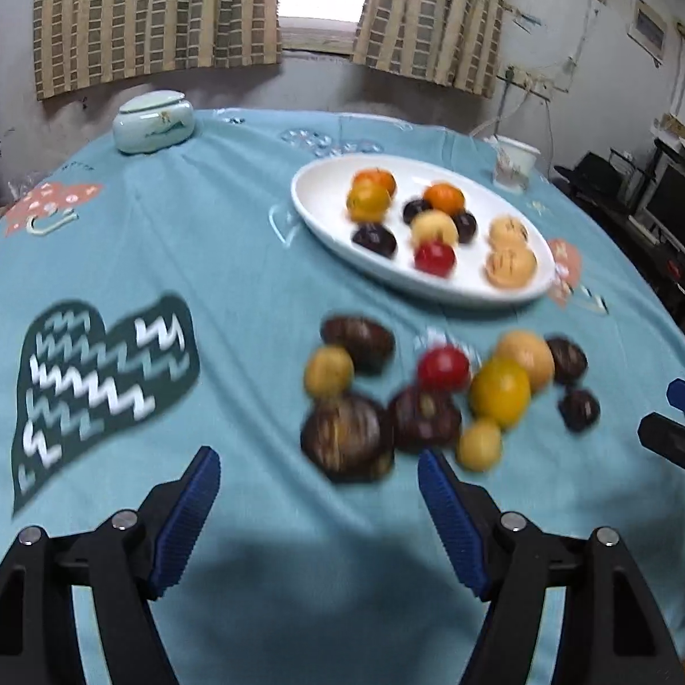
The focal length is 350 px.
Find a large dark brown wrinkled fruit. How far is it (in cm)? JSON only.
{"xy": [347, 436], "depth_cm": 15.4}
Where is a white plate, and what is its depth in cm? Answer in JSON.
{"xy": [322, 185], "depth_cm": 32.0}
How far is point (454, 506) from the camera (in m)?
0.083
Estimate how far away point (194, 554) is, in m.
0.132
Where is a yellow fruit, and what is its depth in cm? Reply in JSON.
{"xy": [500, 389], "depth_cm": 17.1}
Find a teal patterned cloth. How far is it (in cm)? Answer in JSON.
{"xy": [319, 612], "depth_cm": 12.2}
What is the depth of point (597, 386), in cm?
21.6
